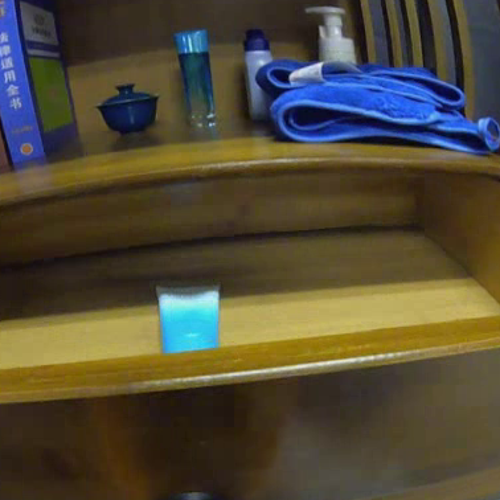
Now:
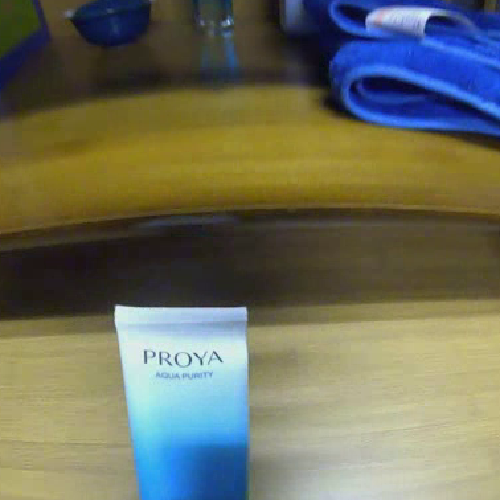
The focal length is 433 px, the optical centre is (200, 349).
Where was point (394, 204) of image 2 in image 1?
[314, 162]
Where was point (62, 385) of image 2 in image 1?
[78, 352]
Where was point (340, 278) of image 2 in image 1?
[306, 275]
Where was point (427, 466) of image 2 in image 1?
hidden
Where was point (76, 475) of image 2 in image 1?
hidden
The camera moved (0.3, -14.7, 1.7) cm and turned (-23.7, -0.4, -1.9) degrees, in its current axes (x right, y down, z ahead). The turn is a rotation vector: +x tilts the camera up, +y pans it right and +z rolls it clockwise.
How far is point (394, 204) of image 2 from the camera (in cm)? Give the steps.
Match in image 1: (314, 162)
Lens distortion: too large to triangulate
Estimated depth ≈ 14.4 cm
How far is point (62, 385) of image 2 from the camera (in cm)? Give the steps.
Match in image 1: (78, 352)
Lens distortion: too large to triangulate
Estimated depth ≈ 25.9 cm
